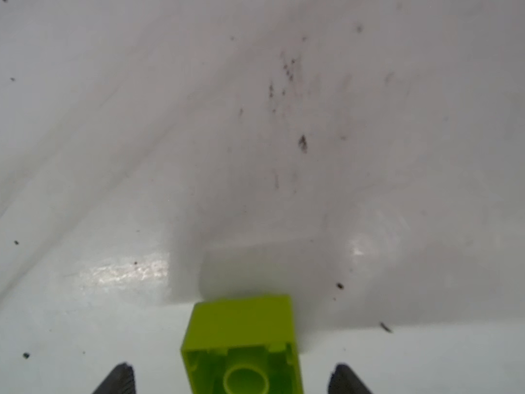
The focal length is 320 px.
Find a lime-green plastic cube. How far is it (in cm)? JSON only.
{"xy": [239, 342], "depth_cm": 9.0}
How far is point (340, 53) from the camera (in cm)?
8.3
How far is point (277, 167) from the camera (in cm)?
9.4
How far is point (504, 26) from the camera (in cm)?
7.7
